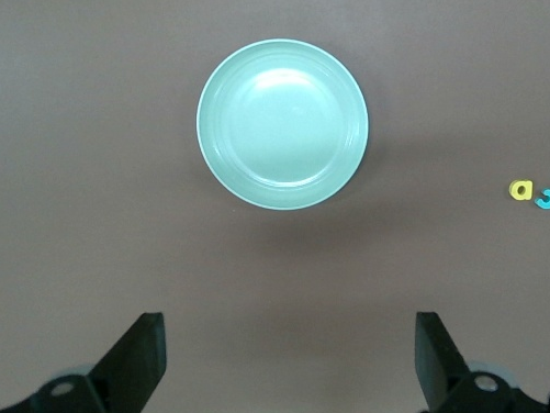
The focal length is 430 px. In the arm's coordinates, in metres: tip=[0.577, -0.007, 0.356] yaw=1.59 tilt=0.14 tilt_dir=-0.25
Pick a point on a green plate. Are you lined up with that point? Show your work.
Green plate: at (282, 122)
Spot straight below the gripper: (320, 146)
Error right in the picture ≈ -0.045 m
Error up in the picture ≈ 0.029 m
Picture right, in the arm's axes = (cos(yaw), sin(yaw)) = (cos(1.59), sin(1.59)) = (-0.019, 1.000)
Picture up, in the arm's axes = (-sin(yaw), cos(yaw)) = (-1.000, -0.019)
Move = error right × picture right + error up × picture up = -0.045 × (-0.019, 1.000) + 0.029 × (-1.000, -0.019) = (-0.028, -0.046) m
Target = tip + move = (0.577, -0.007) + (-0.028, -0.046) = (0.549, -0.053) m
Distance to move = √((-0.028)² + (-0.046)²) = 0.054 m
Lined up (within 0.02 m)? 0.054 ≥ 0.02, so no
